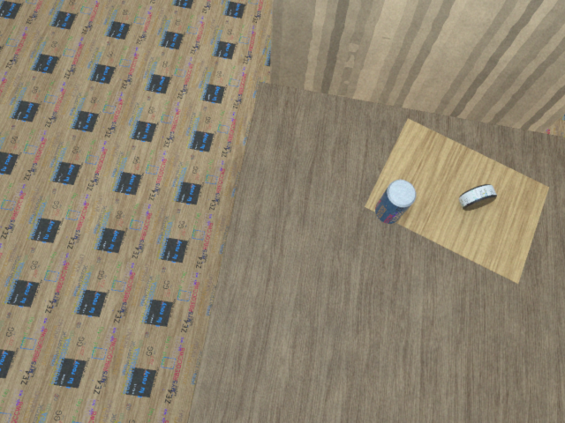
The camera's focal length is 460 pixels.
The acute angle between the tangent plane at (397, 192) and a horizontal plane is 0°.
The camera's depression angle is 70°.
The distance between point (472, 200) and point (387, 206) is 21 cm.
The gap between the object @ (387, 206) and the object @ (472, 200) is 14 cm.
